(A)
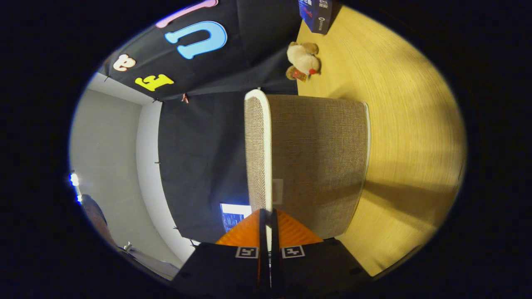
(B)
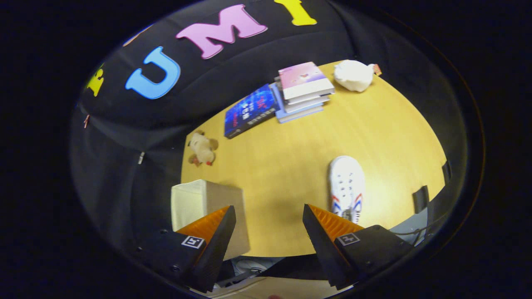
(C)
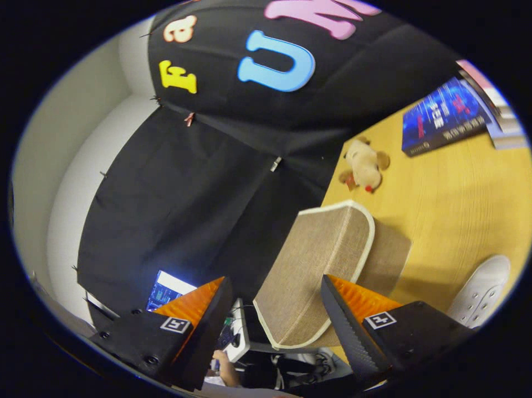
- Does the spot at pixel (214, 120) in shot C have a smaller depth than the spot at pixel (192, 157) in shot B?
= no
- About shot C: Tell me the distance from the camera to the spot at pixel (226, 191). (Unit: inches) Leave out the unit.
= 43.7
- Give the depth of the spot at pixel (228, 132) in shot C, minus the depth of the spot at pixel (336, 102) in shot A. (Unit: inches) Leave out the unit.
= 41.1
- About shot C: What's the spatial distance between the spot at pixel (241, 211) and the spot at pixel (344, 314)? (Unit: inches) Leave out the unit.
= 40.6
